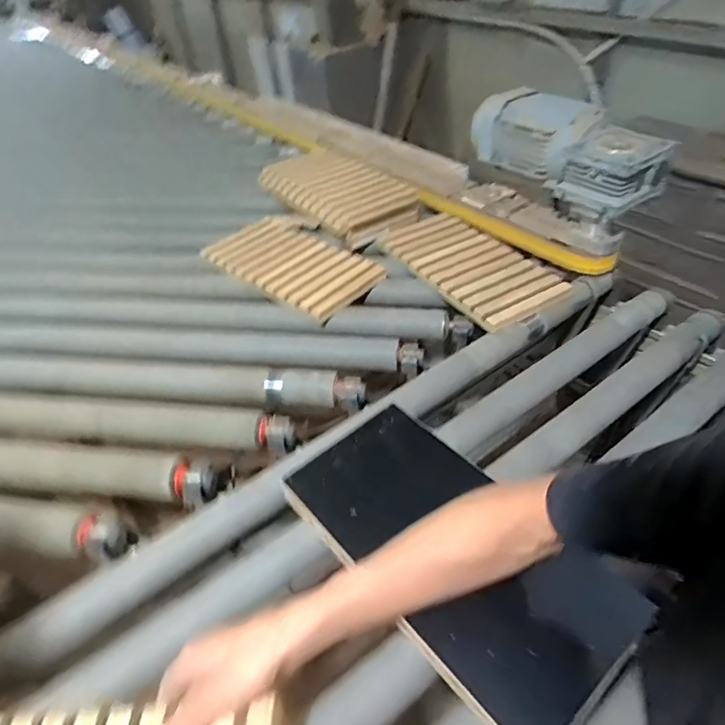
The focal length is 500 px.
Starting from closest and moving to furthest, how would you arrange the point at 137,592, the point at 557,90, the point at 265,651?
the point at 265,651, the point at 137,592, the point at 557,90

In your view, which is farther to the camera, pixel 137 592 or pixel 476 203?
pixel 476 203

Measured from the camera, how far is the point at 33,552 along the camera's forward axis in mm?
624

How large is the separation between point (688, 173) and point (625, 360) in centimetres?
99.3

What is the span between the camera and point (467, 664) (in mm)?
433

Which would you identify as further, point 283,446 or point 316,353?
point 316,353

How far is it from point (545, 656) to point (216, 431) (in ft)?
1.63

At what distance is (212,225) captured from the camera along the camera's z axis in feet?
3.97

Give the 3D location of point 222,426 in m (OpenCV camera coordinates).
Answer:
(-0.204, 0.093, 0.730)

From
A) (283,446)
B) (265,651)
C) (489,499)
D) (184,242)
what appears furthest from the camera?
(184,242)

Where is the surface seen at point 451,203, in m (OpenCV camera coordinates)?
(0.189, -0.338, 1.063)

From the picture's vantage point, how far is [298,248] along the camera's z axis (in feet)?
3.28

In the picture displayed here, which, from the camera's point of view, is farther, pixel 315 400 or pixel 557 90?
pixel 557 90

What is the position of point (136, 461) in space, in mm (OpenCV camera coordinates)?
(-312, 137, 693)

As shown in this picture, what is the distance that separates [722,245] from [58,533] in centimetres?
181.3

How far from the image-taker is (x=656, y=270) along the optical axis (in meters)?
1.63

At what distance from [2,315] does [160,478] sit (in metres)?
0.61

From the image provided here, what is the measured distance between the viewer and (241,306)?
3.084 feet

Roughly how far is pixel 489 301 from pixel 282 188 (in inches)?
21.45

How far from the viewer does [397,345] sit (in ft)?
2.77

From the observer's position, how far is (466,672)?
16.88 inches

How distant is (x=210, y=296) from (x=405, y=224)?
423 millimetres

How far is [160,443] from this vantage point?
0.71 m
